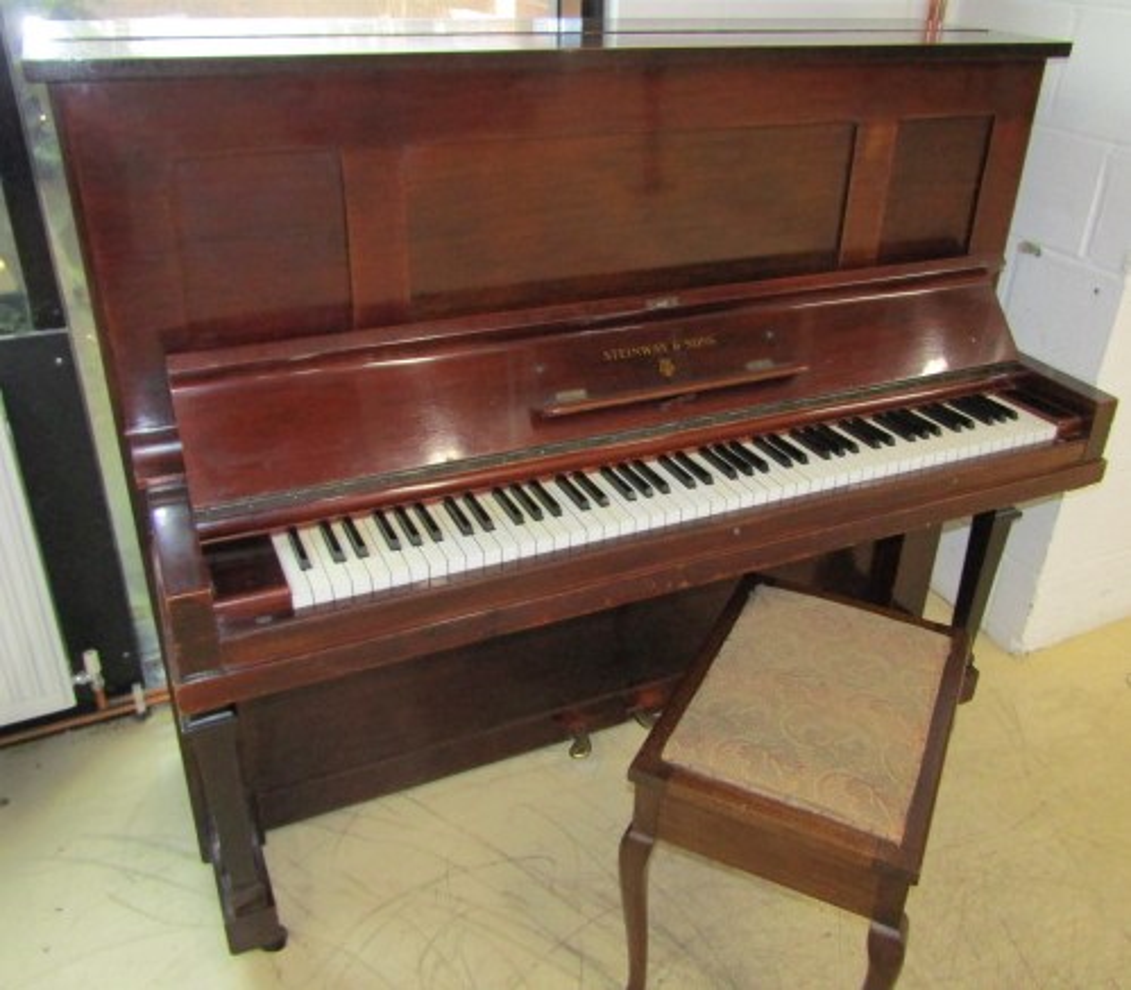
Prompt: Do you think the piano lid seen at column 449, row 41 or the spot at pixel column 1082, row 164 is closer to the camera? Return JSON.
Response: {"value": "piano lid seen at column 449, row 41"}

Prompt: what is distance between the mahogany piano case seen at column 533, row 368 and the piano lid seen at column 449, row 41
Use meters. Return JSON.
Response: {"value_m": 0.48}

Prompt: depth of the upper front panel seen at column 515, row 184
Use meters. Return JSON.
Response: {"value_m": 2.34}

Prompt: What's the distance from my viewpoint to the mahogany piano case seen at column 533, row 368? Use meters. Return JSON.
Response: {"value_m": 2.36}

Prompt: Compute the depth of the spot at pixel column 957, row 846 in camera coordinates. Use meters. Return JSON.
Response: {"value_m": 2.70}

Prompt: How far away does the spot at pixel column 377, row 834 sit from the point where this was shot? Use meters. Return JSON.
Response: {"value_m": 2.69}

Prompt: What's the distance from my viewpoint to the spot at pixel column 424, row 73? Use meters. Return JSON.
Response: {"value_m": 2.20}

